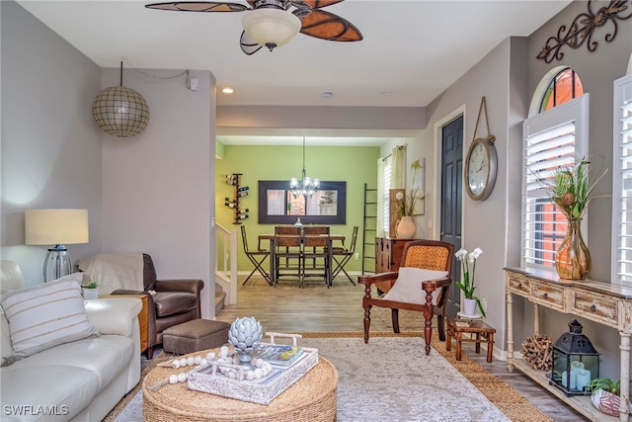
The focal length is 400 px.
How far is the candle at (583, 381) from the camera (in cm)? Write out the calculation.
Endpoints: (582, 368), (582, 391)
True span ≈ 13.4 cm
Apparent span = 391 − 368 = 23 px
Depth = focal length × true span ÷ apparent span = 400 × 13.4 ÷ 23 = 233.0 cm
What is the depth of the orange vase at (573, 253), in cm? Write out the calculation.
Endpoints: (574, 219), (573, 280)
True span ≈ 37.3 cm
Apparent span = √((574 − 573)² + (280 − 219)²) = 61 px
Depth = focal length × true span ÷ apparent span = 400 × 37.3 ÷ 61 = 244.6 cm
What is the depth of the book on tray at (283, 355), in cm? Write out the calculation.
Endpoints: (258, 352), (302, 355)
True span ≈ 22.6 cm
Apparent span = √((302 − 258)² + (355 − 352)²) = 44 px
Depth = focal length × true span ÷ apparent span = 400 × 22.6 ÷ 44 = 205.5 cm
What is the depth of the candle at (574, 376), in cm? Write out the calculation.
Endpoints: (578, 360), (575, 388)
True span ≈ 16.9 cm
Apparent span = √((578 − 575)² + (388 − 360)²) = 28 px
Depth = focal length × true span ÷ apparent span = 400 × 16.9 ÷ 28 = 241.4 cm
